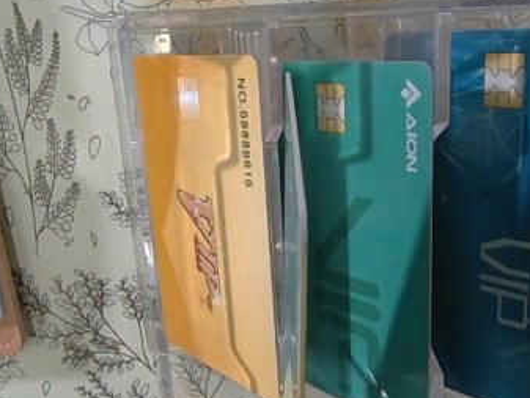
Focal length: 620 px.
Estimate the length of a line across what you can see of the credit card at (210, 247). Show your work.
True size ≈ 8.5 cm
Endpoints: (195, 56), (221, 372)
Size in the image = √((221 − 195)² + (372 − 56)²) = 317 px
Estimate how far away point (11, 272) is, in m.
0.197
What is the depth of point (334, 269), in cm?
14.9
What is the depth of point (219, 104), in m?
0.142
